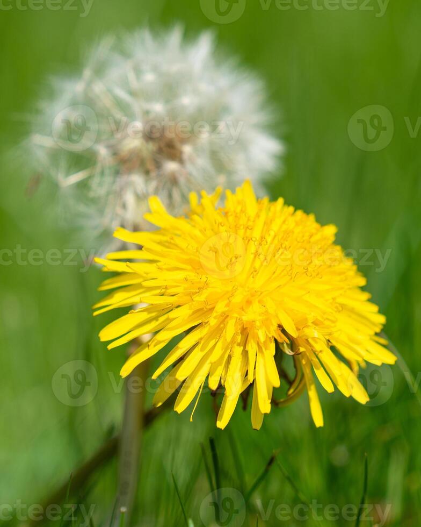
<question>80 millimeters wide hole, the yellow dandelion flower pass or not
(Y/N)</question>
<answer>Y</answer>
<question>More than 26 millimeters wide: is that true of the dandelion seed? (Y/N)</question>
<answer>Y</answer>
<question>Distance from camera: which is greater, the yellow dandelion flower or the dandelion seed?</question>
<answer>the dandelion seed</answer>
